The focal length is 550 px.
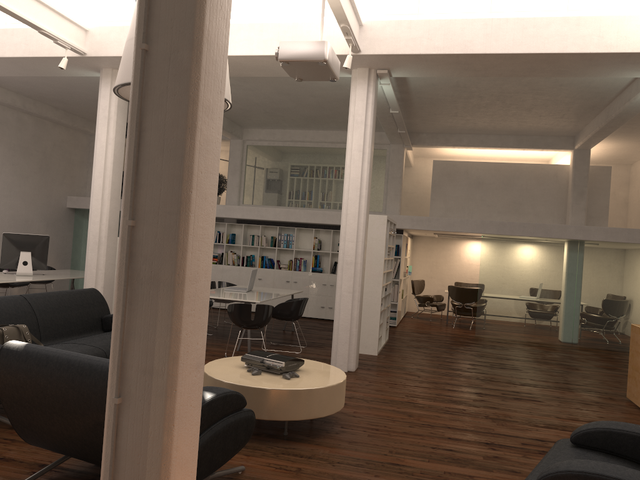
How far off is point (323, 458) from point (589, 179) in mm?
12458

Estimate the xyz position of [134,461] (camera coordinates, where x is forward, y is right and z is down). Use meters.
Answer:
(2.94, -0.98, 1.18)

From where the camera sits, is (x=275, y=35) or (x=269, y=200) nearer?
(x=275, y=35)

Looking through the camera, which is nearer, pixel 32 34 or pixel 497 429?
pixel 497 429

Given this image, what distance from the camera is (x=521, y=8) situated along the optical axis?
899cm

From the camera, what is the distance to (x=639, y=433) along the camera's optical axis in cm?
410

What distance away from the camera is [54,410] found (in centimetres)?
390

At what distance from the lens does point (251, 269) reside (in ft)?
51.6

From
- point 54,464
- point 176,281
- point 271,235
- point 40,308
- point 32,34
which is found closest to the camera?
point 176,281

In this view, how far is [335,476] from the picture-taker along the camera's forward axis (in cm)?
488

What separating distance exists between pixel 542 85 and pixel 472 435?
702 centimetres

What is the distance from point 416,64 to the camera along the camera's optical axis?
876 centimetres

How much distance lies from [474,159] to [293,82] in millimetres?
9359

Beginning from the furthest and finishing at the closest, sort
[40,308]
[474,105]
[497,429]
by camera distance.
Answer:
[474,105] > [40,308] > [497,429]

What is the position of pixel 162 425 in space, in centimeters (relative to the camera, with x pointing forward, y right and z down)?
(291, -83, 98)

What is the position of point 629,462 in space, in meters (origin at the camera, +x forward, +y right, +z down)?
(4.08, 2.27, 1.64)

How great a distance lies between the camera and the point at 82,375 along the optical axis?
3742 mm

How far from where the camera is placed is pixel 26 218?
15.1 metres

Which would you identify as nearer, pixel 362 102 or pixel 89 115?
pixel 362 102

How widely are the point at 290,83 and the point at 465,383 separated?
6.78 meters

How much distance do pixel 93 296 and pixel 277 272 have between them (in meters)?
7.58

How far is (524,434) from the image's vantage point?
645cm

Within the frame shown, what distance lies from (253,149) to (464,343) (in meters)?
8.22
